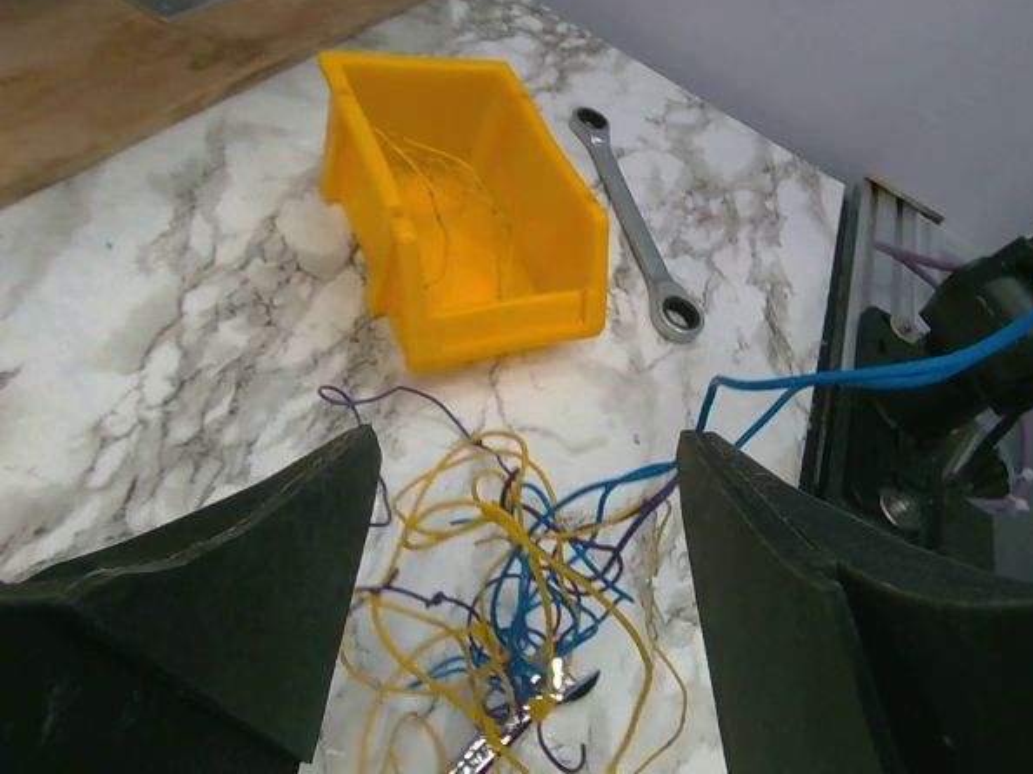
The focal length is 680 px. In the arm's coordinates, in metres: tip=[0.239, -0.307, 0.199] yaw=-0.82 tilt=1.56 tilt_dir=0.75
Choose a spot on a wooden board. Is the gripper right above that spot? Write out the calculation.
Wooden board: at (98, 73)
Spot straight below the gripper: (396, 670)
Offset right in the image ≈ -0.224 m
Offset up in the image ≈ 0.296 m
Image right, in the arm's axes = (cos(yaw), sin(yaw)) = (cos(-0.82), sin(-0.82)) = (0.682, -0.731)
Image up, in the arm's axes = (-sin(yaw), cos(yaw)) = (0.731, 0.682)
Move = offset right × image right + offset up × image up = -0.224 × (0.682, -0.731) + 0.296 × (0.731, 0.682) = (0.064, 0.366) m
Goal = tip + move = (0.239, -0.307) + (0.064, 0.366) = (0.303, 0.059) m
Distance to move = √(0.064² + 0.366²) = 0.372 m
Lined up (within 0.02 m)? 0.372 ≥ 0.02, so no
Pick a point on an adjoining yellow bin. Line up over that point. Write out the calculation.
Adjoining yellow bin: at (480, 230)
Spot straight below the gripper: (396, 670)
Offset right in the image ≈ 0.011 m
Offset up in the image ≈ 0.268 m
Image right, in the arm's axes = (cos(yaw), sin(yaw)) = (cos(-0.82), sin(-0.82)) = (0.682, -0.731)
Image up, in the arm's axes = (-sin(yaw), cos(yaw)) = (0.731, 0.682)
Move = offset right × image right + offset up × image up = 0.011 × (0.682, -0.731) + 0.268 × (0.731, 0.682) = (0.203, 0.175) m
Goal = tip + move = (0.239, -0.307) + (0.203, 0.175) = (0.442, -0.132) m
Distance to move = √(0.203² + 0.175²) = 0.268 m
Lined up to begin with (within 0.02 m)? 0.268 ≥ 0.02, so no
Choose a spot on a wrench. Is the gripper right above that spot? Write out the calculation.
Wrench: at (673, 313)
Spot straight below the gripper: (396, 670)
Offset right in the image ≈ 0.151 m
Offset up in the image ≈ 0.246 m
Image right, in the arm's axes = (cos(yaw), sin(yaw)) = (cos(-0.82), sin(-0.82)) = (0.682, -0.731)
Image up, in the arm's axes = (-sin(yaw), cos(yaw)) = (0.731, 0.682)
Move = offset right × image right + offset up × image up = 0.151 × (0.682, -0.731) + 0.246 × (0.731, 0.682) = (0.283, 0.057) m
Goal = tip + move = (0.239, -0.307) + (0.283, 0.057) = (0.522, -0.250) m
Distance to move = √(0.283² + 0.057²) = 0.289 m
Lined up (within 0.02 m)? 0.289 ≥ 0.02, so no
